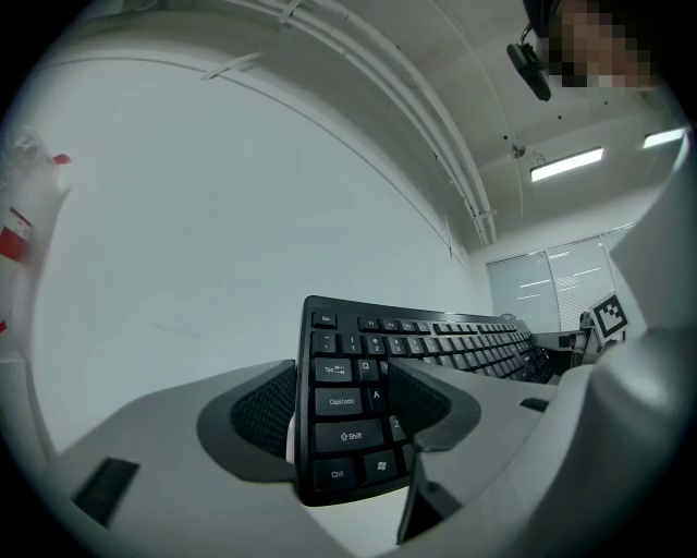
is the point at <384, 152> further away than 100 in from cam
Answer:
no
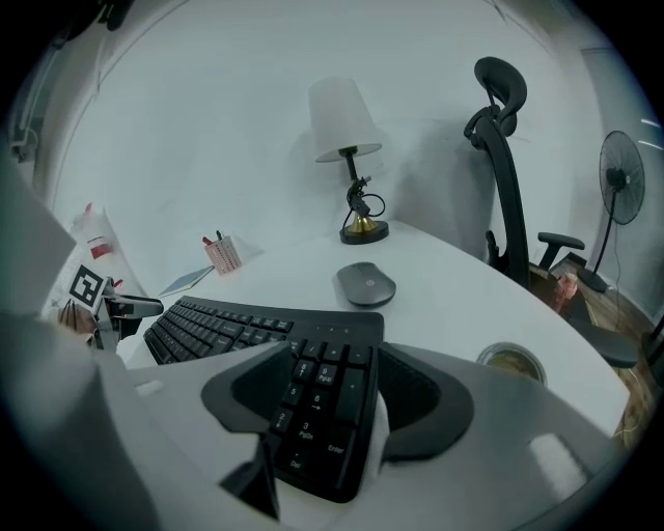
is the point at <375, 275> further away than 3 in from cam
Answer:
yes
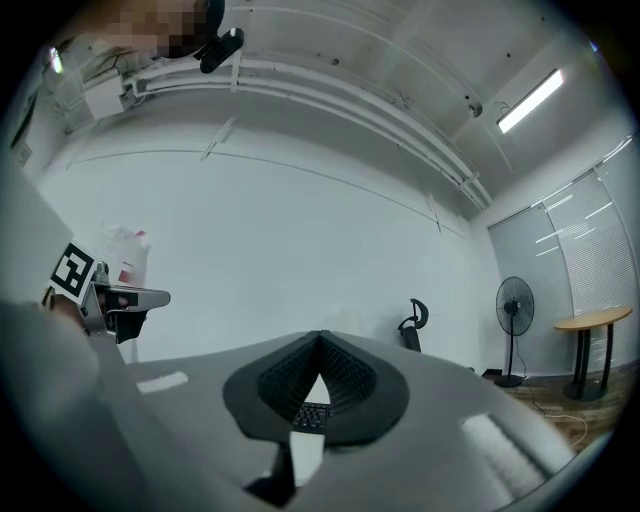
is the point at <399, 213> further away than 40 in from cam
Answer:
yes
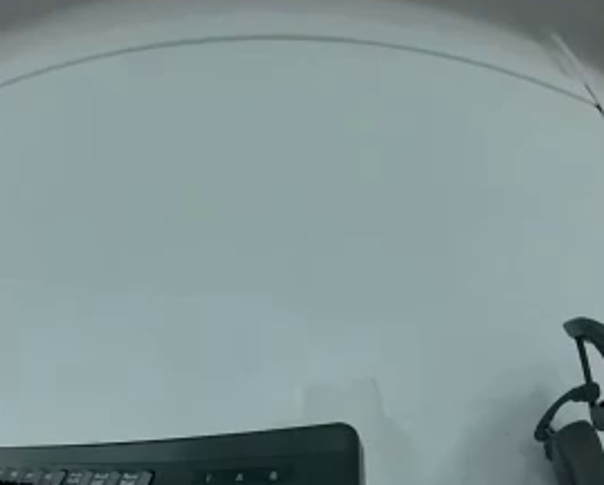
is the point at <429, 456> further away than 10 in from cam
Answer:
yes
